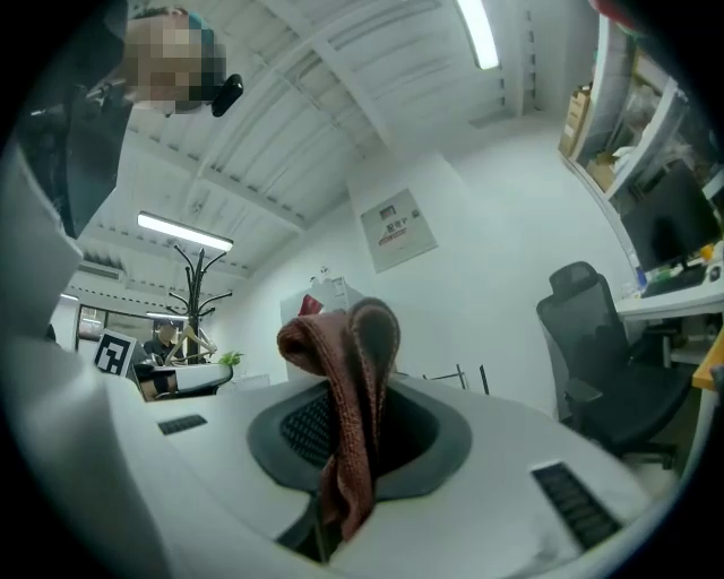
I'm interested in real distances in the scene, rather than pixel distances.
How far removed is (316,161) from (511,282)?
1968 mm

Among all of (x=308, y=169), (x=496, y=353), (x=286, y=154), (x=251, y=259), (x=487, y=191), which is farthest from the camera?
(x=251, y=259)

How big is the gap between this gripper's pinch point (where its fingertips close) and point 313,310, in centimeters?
92.9

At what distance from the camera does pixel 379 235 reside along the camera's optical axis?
1.277 meters

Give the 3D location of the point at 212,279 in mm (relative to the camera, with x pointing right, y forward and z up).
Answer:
(-3121, 2765, 126)

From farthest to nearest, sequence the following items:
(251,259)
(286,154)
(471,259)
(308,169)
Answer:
(251,259), (308,169), (286,154), (471,259)

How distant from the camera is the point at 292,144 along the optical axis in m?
1.247

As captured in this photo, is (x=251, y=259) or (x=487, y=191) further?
(x=251, y=259)

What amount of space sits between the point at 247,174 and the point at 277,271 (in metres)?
1.350

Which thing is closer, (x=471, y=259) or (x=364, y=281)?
(x=471, y=259)

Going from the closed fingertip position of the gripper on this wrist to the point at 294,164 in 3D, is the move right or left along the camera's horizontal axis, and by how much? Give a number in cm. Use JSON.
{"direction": "left", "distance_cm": 71.9}

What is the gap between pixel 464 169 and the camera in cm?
121.0

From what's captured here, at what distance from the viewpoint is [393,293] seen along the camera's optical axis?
3.740 ft

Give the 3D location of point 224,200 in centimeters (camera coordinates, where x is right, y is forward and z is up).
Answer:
(-163.2, 150.9, 98.9)

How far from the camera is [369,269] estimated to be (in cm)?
127.0

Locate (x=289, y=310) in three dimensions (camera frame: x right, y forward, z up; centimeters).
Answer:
(-50.2, 105.2, -16.0)

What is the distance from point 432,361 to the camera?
931 mm

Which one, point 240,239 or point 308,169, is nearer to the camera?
point 308,169

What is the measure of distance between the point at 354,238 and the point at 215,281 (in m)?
3.218

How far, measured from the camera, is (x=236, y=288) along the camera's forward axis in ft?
10.219

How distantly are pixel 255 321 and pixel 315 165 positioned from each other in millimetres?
2422

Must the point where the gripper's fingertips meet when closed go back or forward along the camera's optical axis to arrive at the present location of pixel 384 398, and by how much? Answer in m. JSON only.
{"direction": "back", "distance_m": 0.025}

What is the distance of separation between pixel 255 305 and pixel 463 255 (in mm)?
2944

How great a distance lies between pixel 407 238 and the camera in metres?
1.152

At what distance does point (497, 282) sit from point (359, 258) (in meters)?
1.149

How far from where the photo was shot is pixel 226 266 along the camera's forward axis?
2544 millimetres

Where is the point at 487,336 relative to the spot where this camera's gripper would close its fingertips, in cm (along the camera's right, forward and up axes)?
(67.8, 69.8, -22.6)
